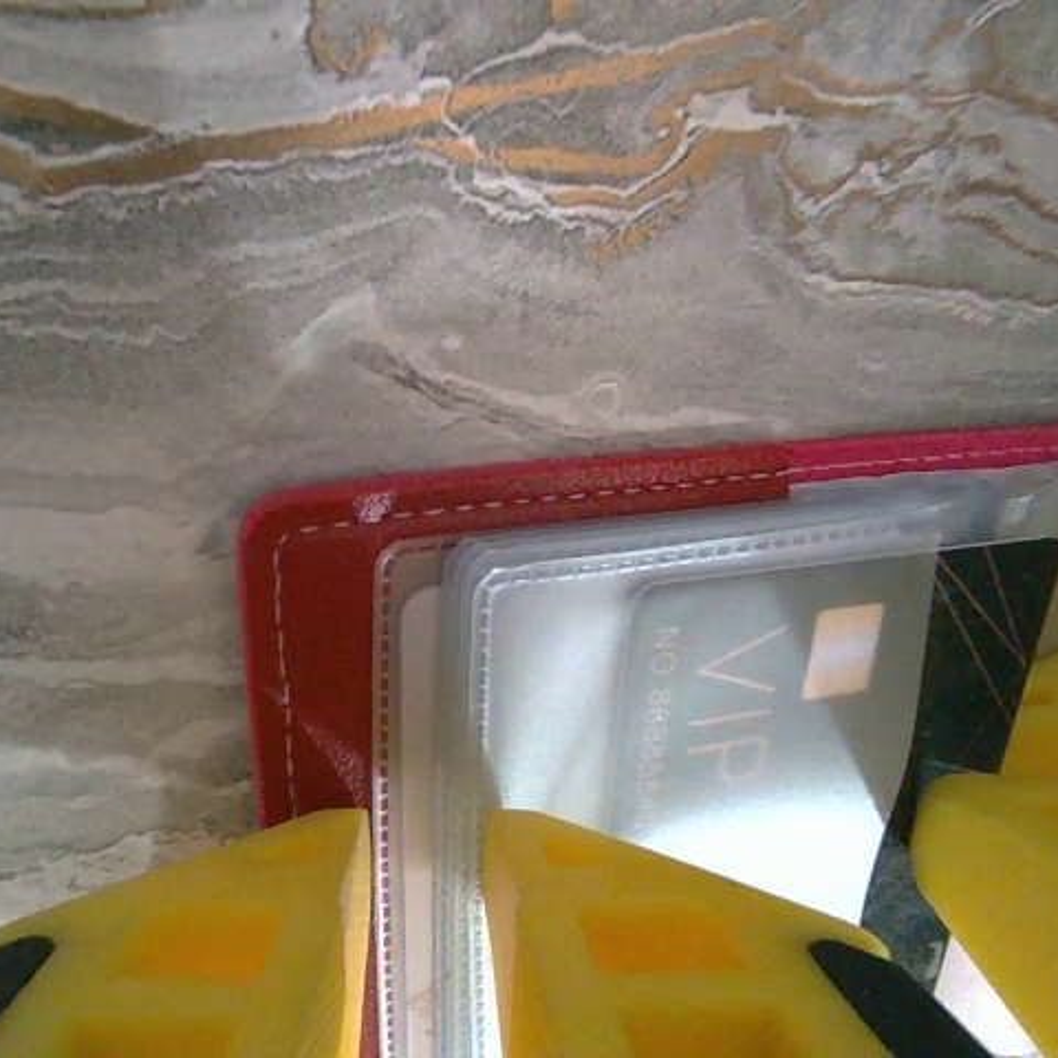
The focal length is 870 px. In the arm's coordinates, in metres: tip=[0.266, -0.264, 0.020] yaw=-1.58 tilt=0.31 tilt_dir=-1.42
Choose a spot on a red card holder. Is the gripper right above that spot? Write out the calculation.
Red card holder: pixel (307, 662)
Going straight down, the gripper lands at: (423, 843)
Error right in the image: about -0.011 m
Error up in the image: about 0.024 m
Image right, in the arm's axes = (cos(yaw), sin(yaw)) = (cos(-1.58), sin(-1.58)) = (-0.009, -1.000)
Image up, in the arm's axes = (-sin(yaw), cos(yaw)) = (1.000, -0.009)
Move = error right * image right + error up * image up = -0.011 * (-0.009, -1.000) + 0.024 * (1.000, -0.009) = (0.024, 0.011) m
Target = tip + move = (0.266, -0.264) + (0.024, 0.011) = (0.290, -0.253) m
Length of the move = sqrt(0.024^2 + 0.011^2) = 0.026 m
Lined up (within 0.02 m)? 0.026 >= 0.02, so no
